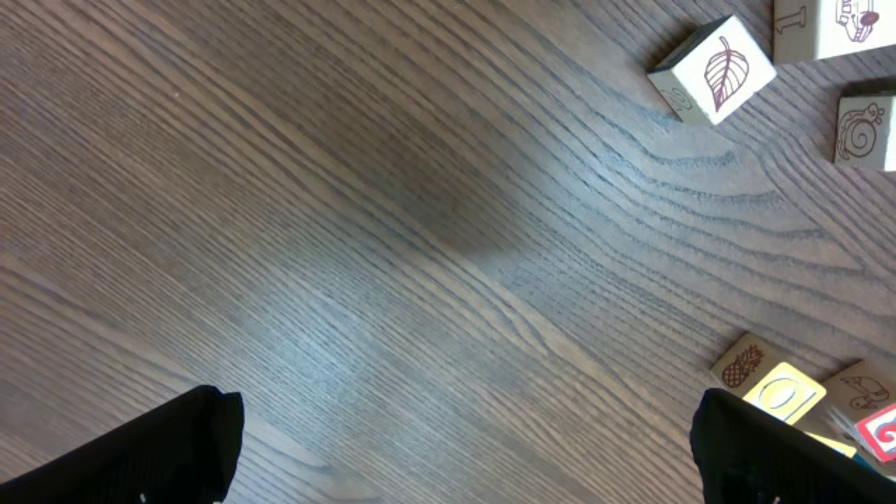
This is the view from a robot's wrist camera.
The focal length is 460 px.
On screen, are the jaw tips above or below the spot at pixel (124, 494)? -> above
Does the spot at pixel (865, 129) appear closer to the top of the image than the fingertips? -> yes
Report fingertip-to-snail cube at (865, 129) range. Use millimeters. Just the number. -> 219
